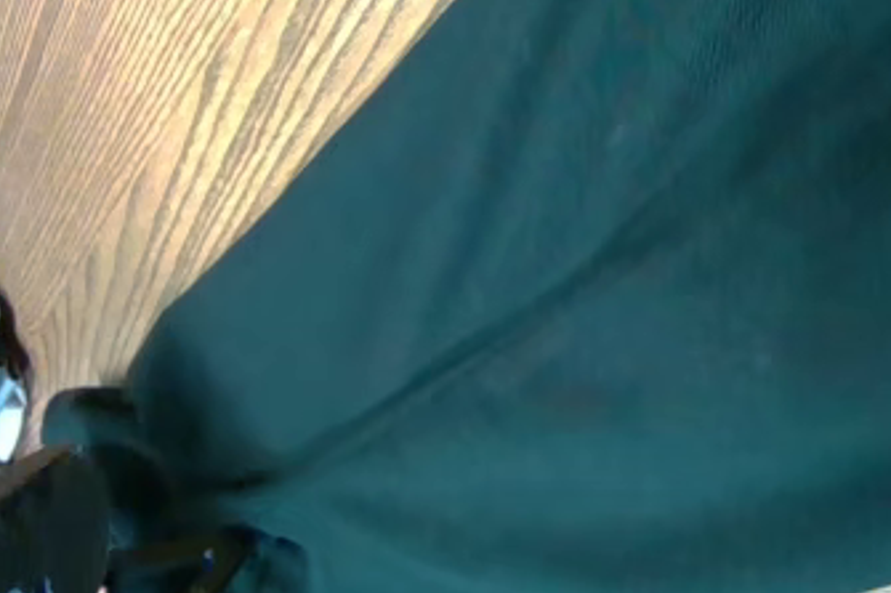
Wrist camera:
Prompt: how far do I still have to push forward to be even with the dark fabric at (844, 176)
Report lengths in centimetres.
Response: 10.2 cm.

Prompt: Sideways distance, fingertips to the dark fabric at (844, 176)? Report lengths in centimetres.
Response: Right 7.4 cm.

